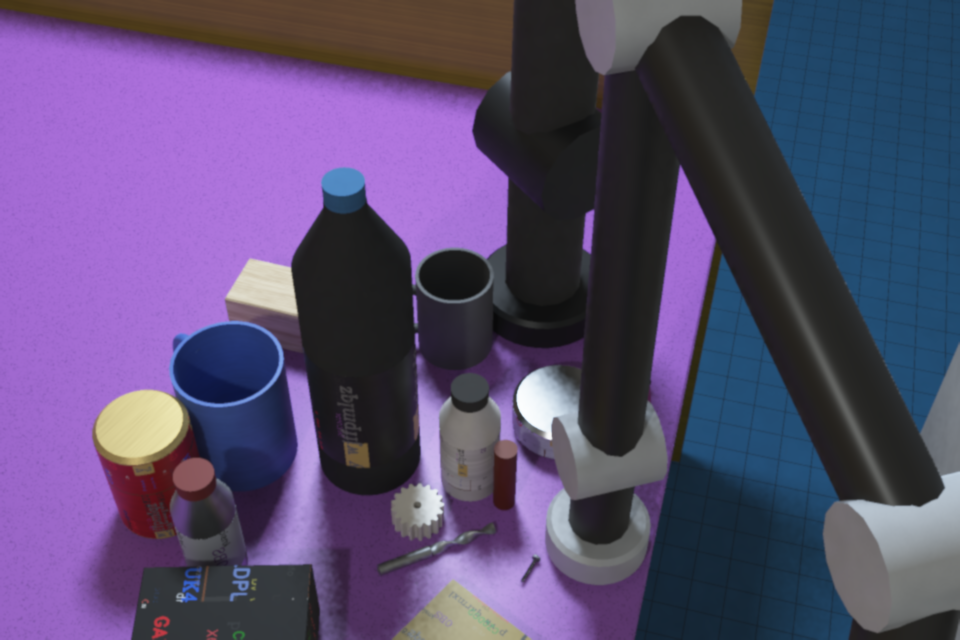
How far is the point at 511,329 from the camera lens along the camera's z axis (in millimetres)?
1154

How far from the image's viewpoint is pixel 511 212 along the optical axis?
3.605 ft

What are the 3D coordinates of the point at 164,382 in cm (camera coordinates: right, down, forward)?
(-28.7, 5.7, 113.7)

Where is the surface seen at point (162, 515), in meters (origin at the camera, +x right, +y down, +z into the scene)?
(-0.254, 0.156, 0.996)

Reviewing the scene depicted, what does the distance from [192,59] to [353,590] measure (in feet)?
2.459

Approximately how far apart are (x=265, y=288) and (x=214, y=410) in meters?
0.197

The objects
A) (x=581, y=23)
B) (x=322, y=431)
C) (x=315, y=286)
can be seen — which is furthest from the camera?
(x=322, y=431)

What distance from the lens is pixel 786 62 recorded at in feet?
8.226

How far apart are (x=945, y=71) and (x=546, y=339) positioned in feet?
5.492

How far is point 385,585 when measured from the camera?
995mm

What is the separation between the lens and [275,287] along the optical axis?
1145mm

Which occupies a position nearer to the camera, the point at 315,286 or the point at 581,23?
the point at 581,23

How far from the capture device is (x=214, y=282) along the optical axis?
122.4 centimetres

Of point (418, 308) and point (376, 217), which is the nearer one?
point (376, 217)

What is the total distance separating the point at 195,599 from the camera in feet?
2.980

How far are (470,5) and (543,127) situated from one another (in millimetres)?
405

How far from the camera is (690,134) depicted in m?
0.631
